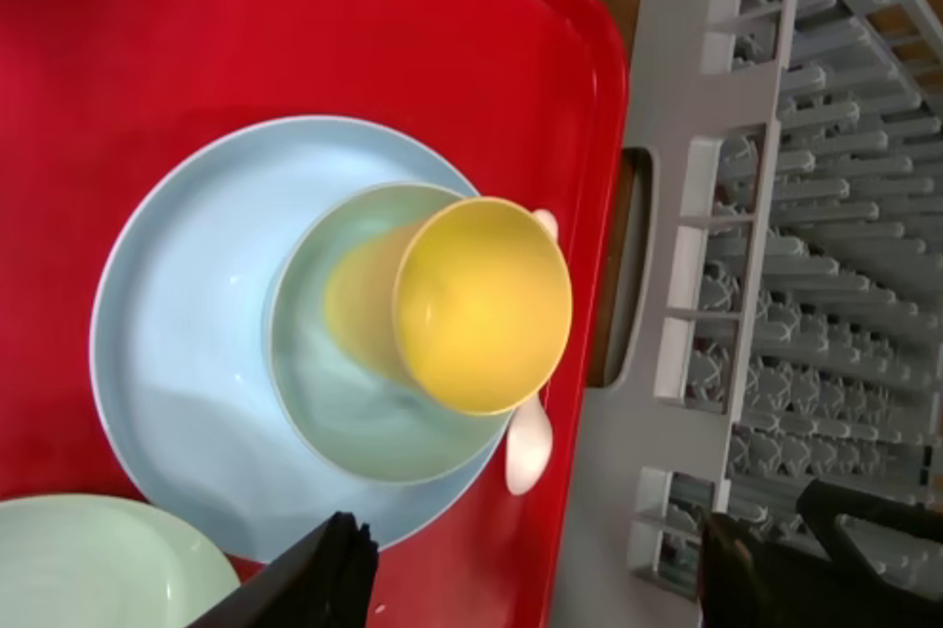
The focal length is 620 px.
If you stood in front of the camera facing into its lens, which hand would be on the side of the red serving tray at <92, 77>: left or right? right
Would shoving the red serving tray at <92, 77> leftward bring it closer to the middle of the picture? no
